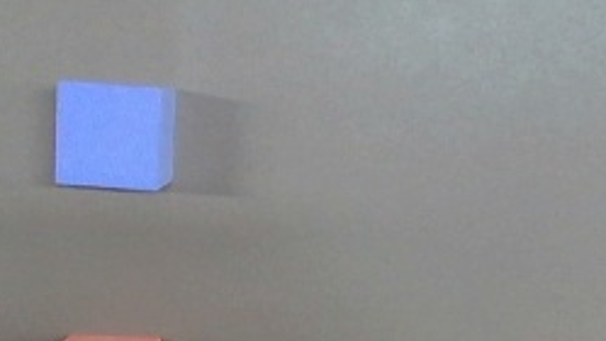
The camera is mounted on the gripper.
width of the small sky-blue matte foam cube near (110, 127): 7 cm
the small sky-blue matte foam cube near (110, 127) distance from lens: 54 cm
